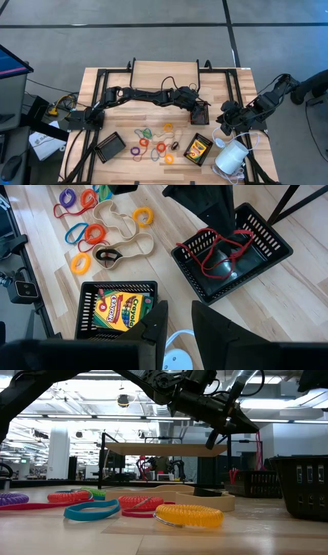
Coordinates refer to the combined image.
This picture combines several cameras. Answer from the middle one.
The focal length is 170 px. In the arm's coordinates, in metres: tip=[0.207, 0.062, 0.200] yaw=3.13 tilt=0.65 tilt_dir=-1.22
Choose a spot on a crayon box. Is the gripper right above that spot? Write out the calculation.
Crayon box: at (119, 310)
Going straight down, the gripper lands at: (200, 314)
Error right in the picture ~ -0.148 m
Error up in the picture ~ 0.008 m
Picture right, in the arm's axes = (cos(yaw), sin(yaw)) = (cos(3.13), sin(3.13)) = (-1.000, 0.012)
Picture up, in the arm's axes = (-sin(yaw), cos(yaw)) = (-0.012, -1.000)
Move = error right * picture right + error up * picture up = -0.148 * (-1.000, 0.012) + 0.008 * (-0.012, -1.000) = (0.148, -0.010) m
New position = tip + move = (0.207, 0.062) + (0.148, -0.010) = (0.355, 0.052) m
Distance to move = sqrt(0.148**2 + (-0.010)**2) = 0.148 m
Lined up (within 0.02 m)? 0.148 >= 0.02, so no
